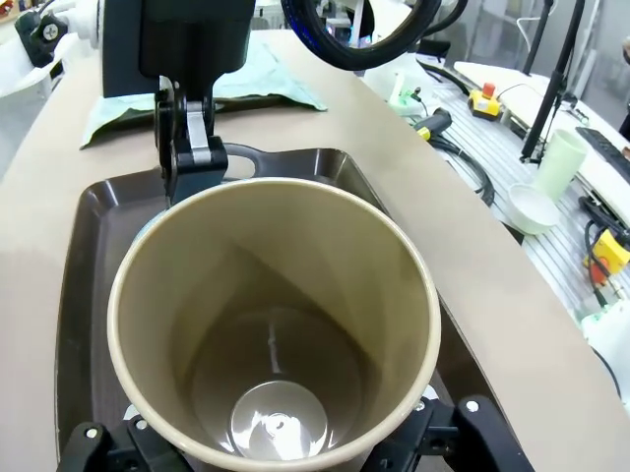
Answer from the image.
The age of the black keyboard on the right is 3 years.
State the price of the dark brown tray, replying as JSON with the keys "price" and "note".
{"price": null, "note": "The tray's price can't be told from the photo."}
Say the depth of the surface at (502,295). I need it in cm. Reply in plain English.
The camera is 30.0 cm from the surface at (502,295).
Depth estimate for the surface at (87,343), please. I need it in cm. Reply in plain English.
Roughly 22.8 cm.
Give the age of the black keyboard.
3 years
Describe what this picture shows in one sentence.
A robot's gripper holds a large tan cup above a dark brown tray on a beige table, with another black robot arm reaching in and cables and equipment in the background.
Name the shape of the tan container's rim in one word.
Round
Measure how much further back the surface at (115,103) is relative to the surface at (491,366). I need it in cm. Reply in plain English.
It's 21.4 cm farther away.
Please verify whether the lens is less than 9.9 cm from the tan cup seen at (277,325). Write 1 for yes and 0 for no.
0
